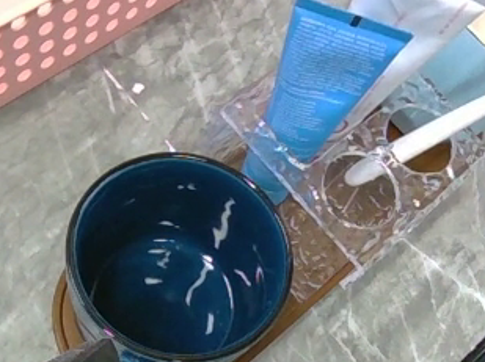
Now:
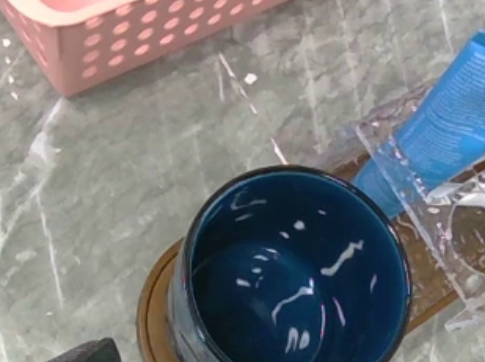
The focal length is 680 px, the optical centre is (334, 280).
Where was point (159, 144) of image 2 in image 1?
[57, 161]
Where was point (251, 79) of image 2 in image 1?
[139, 88]
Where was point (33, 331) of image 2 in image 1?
out of view
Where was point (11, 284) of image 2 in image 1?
out of view
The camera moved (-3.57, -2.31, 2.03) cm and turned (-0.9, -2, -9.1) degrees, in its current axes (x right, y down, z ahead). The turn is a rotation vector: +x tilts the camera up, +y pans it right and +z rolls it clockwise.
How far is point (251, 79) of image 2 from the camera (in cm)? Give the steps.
Match in image 1: (139, 88)
Lens distortion: small
Without the rotation = (139, 88) rotated by (0.9, 2, 9.1) degrees = (197, 52)
Shift in x = 197 - 251 = -54 px
Pixels from centre = 197 - 334 = -137 px
Depth = (focal length * move right - pixels from centre * move ahead) / shift = (680 * (-3.57) - (-137) * 2.03) / (-54) = (-2427.6 - (-278.11)) / (-54) = -2149.49 / (-54) = 39.8 cm
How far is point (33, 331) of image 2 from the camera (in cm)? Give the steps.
Match in image 1: out of view, so can't triangulate
Depth by eye: about 32.0 cm
